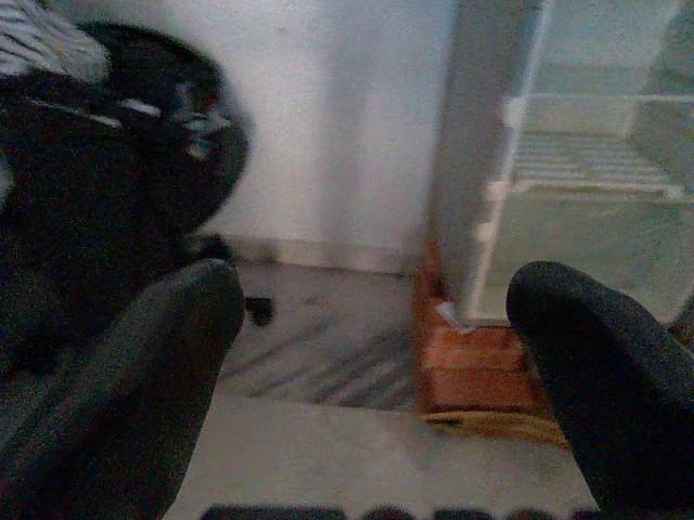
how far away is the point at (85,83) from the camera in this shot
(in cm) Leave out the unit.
62.2

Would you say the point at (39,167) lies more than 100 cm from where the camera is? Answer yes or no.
No

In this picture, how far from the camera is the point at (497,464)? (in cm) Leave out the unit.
86.5

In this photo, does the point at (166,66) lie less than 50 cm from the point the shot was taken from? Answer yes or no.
No

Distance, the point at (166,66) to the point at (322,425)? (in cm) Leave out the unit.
78.2

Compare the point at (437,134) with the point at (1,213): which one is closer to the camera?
point at (1,213)

